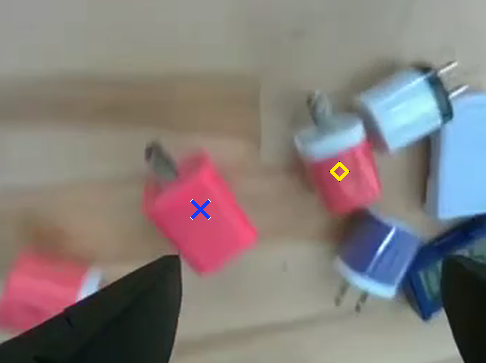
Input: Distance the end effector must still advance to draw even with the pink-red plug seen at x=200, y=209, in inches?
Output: 2.8
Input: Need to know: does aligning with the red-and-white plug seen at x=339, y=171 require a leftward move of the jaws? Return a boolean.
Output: False
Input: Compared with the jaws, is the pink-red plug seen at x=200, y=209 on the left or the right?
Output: left
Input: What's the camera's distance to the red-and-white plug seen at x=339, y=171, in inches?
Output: 7.7
